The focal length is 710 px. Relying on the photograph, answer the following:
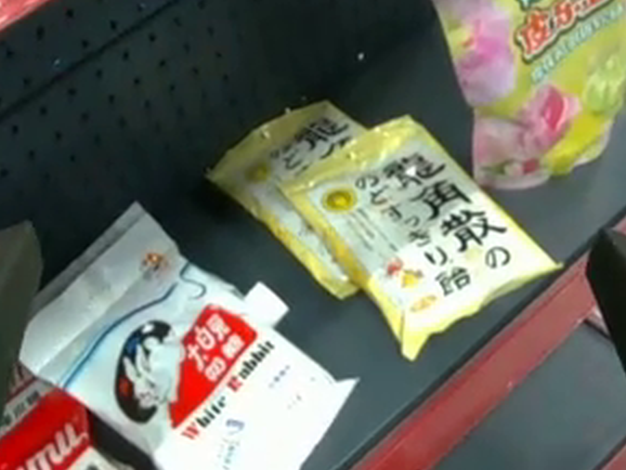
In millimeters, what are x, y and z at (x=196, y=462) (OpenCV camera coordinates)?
(-77, 150, 457)

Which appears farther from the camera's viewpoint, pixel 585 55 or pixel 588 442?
pixel 588 442

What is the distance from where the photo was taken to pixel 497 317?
519 mm

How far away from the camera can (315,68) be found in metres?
0.68

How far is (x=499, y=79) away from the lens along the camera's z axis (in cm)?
51.9

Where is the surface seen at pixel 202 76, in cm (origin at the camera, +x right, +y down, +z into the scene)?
(-9.4, -13.1, 60.5)

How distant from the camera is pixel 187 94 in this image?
60.4 cm

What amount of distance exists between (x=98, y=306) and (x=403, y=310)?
0.22m

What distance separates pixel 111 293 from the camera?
521 millimetres

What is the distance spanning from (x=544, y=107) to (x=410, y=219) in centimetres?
12.6

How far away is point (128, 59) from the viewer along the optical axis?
0.56m

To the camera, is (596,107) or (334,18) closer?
(596,107)

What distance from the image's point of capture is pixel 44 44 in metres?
0.51

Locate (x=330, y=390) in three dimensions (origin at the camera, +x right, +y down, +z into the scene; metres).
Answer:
(0.011, 0.109, 0.492)

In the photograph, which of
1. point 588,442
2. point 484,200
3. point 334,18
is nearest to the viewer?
point 484,200

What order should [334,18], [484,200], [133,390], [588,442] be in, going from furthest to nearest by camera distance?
1. [588,442]
2. [334,18]
3. [484,200]
4. [133,390]

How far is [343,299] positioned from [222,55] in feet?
0.76

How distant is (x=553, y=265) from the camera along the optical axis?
537 mm

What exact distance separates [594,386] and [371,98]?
483 mm

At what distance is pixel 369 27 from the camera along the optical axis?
702 millimetres

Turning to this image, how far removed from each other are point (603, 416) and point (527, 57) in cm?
53.5

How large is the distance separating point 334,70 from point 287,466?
38.9 centimetres
